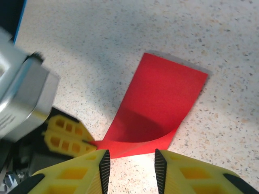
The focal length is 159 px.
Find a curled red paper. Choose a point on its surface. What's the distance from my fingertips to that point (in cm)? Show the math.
Where the fingertips would meet: pixel (132, 157), depth ≈ 9.3 cm
Curled red paper: pixel (161, 97), depth ≈ 20.4 cm
Forward = object depth - fingertip depth = 20.4 - 9.3 = 11.1 cm
Right of the fingertips ≈ 3.9 cm
Down from the fingertips ≈ -3.6 cm
Straight-line distance = √(forward² + right² + down²) = √(11.1² + 3.9² + (-3.6)²) = 12.3 cm
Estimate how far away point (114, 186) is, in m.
0.232
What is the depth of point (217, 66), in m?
0.170
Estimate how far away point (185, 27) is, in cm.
19.5
